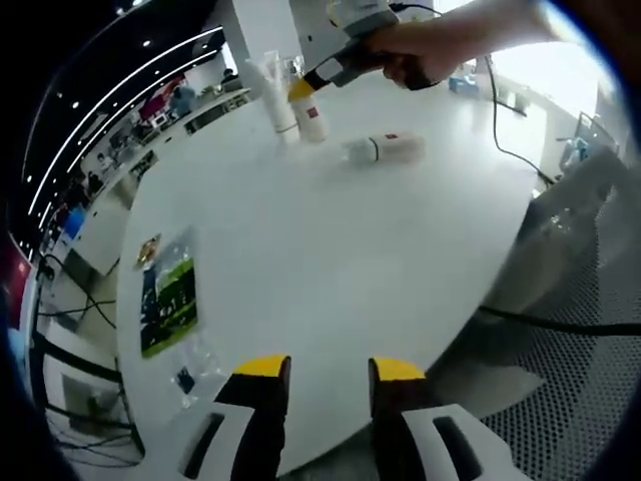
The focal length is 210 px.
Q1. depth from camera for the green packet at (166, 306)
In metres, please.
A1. 0.193 m

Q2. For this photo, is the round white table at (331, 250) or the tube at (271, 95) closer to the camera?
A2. The round white table

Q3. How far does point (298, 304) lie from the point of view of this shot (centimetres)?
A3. 17.0 cm

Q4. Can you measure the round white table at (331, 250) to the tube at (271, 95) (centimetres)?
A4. 27.2 cm

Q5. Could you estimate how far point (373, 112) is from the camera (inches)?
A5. 14.9 in

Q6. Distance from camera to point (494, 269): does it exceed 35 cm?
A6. No

